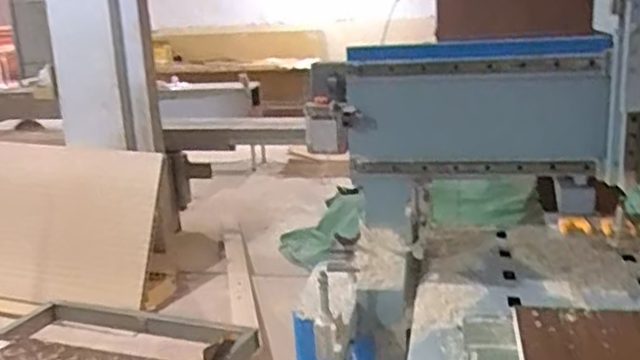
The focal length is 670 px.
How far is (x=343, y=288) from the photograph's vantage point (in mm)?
1725

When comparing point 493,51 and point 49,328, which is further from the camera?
point 49,328

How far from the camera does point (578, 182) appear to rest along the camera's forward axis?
67.09 inches

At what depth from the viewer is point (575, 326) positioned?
1.345 meters

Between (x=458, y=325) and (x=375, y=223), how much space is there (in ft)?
1.269

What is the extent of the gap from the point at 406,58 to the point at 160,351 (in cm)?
140.1

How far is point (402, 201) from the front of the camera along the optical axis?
175.0 centimetres

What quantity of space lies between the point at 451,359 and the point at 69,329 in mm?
1822

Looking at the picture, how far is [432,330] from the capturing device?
4.822ft

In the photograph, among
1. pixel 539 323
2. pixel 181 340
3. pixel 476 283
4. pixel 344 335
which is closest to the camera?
pixel 539 323

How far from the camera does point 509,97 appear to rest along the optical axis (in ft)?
5.645

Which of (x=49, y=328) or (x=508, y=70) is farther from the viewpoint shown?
(x=49, y=328)

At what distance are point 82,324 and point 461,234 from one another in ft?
5.144

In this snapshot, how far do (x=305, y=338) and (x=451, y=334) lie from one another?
376 millimetres

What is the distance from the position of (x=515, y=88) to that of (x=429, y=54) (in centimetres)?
25.2

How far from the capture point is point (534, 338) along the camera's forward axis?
52.45 inches

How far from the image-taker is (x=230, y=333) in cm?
244.5

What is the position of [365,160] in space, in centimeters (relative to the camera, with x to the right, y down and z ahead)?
(12.3, -5.2, 180.4)

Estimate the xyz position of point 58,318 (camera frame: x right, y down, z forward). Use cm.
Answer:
(-102.8, 54.5, 262.3)

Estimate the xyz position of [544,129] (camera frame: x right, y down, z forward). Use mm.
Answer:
(600, -135, 1785)

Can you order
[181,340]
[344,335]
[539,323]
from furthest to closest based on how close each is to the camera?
[181,340] > [344,335] > [539,323]

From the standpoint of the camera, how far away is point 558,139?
1793mm

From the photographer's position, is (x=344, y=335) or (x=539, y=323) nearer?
(x=539, y=323)
